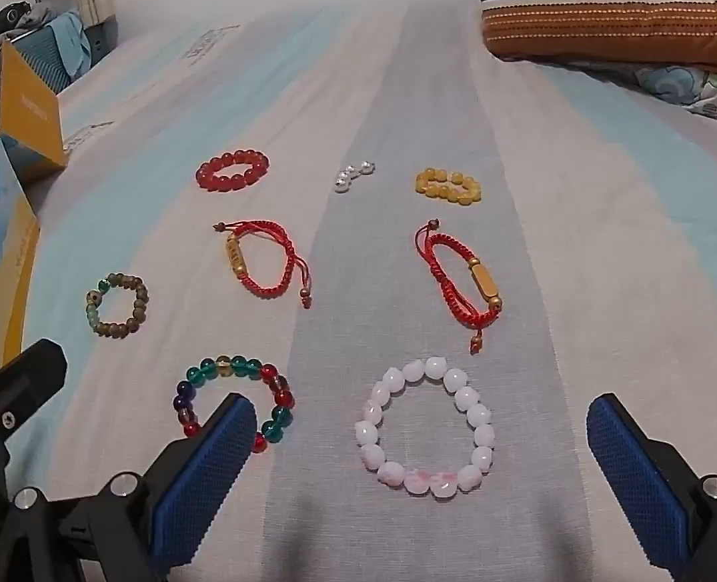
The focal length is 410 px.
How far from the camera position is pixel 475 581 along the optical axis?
0.134 metres

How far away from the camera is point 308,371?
217 mm

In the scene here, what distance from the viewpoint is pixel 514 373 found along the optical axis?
20.2 centimetres

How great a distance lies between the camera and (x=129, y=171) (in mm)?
424

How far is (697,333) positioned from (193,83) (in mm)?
864

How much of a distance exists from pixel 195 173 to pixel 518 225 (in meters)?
0.305

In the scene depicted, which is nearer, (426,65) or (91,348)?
(91,348)

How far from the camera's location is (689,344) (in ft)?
0.633

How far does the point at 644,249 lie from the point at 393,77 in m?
0.491

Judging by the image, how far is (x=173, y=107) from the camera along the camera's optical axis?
0.601 m

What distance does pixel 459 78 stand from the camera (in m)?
0.587

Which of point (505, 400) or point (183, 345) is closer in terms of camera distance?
point (505, 400)

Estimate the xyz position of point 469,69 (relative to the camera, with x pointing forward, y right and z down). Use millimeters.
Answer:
(629, 182, -391)

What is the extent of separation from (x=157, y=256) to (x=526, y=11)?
0.763 m

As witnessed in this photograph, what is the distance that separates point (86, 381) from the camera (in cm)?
22.1

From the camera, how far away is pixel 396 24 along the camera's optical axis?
0.856m

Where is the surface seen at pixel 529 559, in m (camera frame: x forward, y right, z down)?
(0.136, 0.067, 0.116)

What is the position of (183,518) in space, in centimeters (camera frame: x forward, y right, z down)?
(7.0, -3.8, 4.6)

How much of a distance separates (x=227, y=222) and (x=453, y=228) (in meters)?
0.177

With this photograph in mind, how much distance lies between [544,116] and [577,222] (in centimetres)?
25.2

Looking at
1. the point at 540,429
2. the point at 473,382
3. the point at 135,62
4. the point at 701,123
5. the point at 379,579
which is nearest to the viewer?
the point at 379,579

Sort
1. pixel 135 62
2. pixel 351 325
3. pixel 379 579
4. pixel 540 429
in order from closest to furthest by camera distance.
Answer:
pixel 379 579 < pixel 540 429 < pixel 351 325 < pixel 135 62

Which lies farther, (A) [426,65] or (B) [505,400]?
(A) [426,65]
